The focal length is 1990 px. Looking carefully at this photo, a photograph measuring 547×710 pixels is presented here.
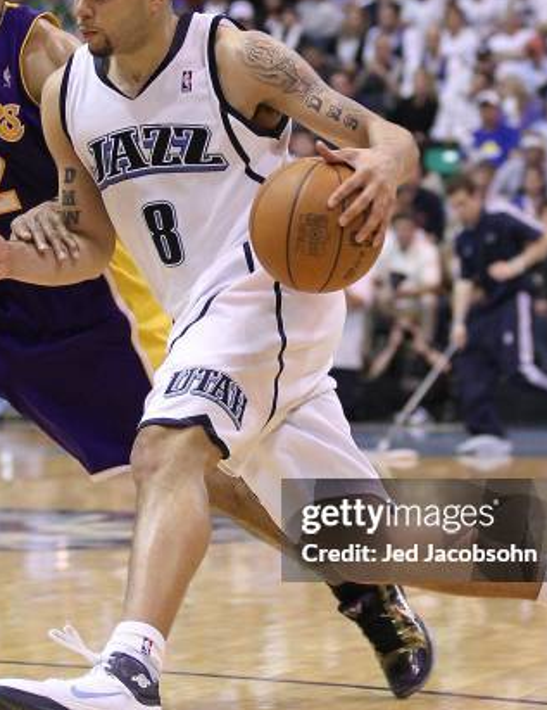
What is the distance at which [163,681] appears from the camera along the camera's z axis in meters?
5.18

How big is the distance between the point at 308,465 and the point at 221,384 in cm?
35

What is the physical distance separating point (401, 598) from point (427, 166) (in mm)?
11042

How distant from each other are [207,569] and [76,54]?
2.98m

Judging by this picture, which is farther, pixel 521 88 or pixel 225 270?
pixel 521 88

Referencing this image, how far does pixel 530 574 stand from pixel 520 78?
11.4m

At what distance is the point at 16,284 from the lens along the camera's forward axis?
213 inches

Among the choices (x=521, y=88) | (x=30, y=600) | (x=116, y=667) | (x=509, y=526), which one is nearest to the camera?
(x=116, y=667)

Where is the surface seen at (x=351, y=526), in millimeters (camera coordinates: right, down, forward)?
(183, 402, 4674)

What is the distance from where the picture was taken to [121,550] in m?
7.80

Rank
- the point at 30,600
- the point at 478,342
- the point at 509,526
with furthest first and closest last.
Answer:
the point at 478,342 > the point at 30,600 > the point at 509,526

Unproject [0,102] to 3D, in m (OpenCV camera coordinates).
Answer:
(-0.74, -0.68, 5.38)

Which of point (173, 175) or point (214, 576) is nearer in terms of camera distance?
point (173, 175)

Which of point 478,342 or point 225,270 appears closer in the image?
point 225,270

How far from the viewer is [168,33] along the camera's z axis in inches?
183

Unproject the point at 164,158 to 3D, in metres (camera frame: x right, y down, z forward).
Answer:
(-0.25, -0.45, 4.58)

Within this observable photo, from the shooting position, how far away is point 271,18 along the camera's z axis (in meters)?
17.6

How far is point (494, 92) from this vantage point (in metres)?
15.7

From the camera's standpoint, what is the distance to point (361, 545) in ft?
15.6

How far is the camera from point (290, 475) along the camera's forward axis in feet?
15.0

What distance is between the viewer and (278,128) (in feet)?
15.3

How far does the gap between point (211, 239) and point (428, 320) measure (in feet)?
31.6

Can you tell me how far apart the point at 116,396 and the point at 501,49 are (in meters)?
11.4
